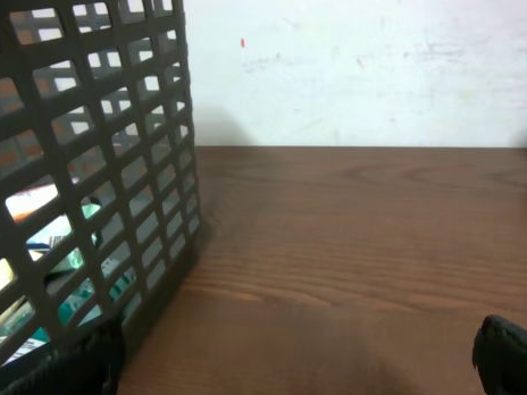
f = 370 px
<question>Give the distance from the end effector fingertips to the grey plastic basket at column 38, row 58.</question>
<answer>Approximately 165 mm.</answer>
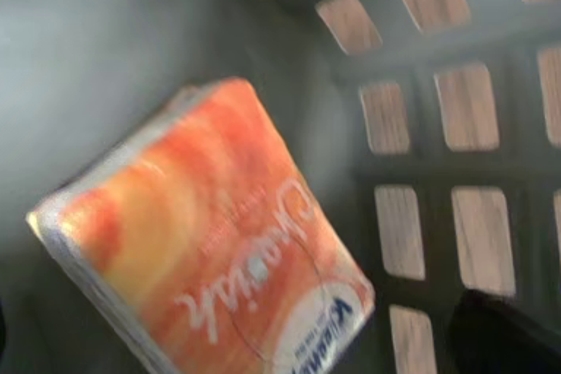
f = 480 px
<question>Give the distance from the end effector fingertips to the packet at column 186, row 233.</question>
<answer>Approximately 18 mm.</answer>
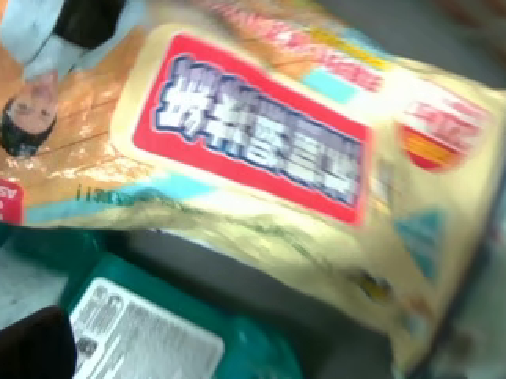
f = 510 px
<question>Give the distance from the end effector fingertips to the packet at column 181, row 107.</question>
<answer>Approximately 105 mm.</answer>
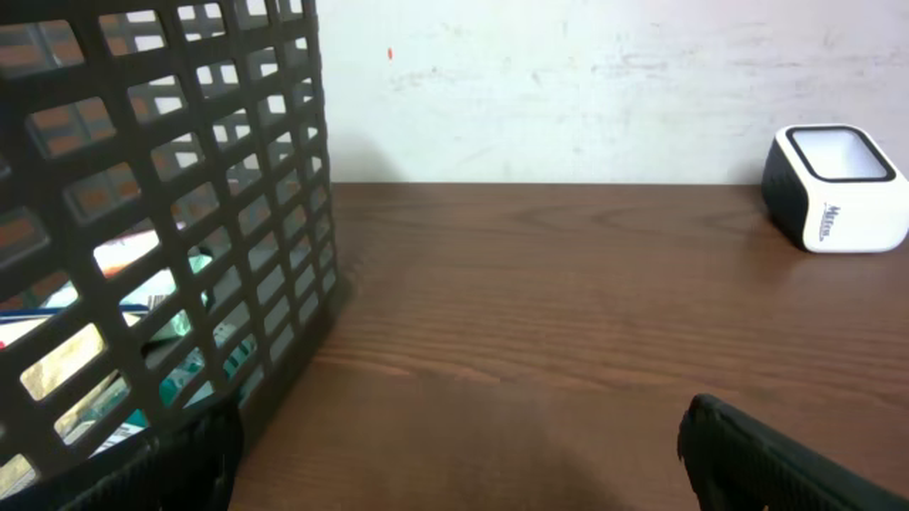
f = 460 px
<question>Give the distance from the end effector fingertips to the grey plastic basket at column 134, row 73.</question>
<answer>Approximately 165 mm.</answer>
